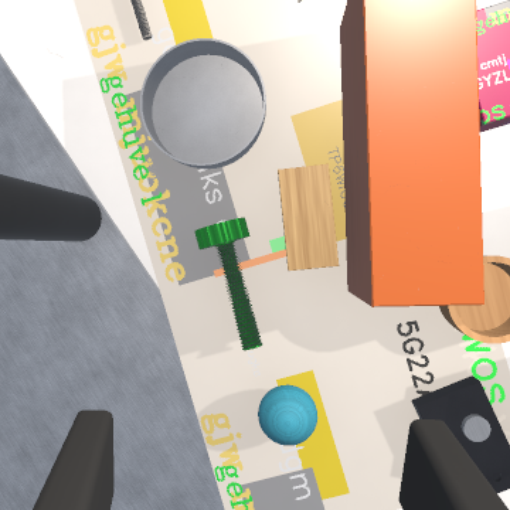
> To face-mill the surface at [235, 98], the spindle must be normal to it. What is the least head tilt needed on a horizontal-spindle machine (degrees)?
about 90 degrees
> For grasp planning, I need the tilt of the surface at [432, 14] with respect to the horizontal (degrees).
about 0 degrees
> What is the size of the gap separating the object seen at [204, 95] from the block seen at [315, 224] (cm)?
about 2.6 centimetres
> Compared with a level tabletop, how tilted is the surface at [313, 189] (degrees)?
about 0 degrees
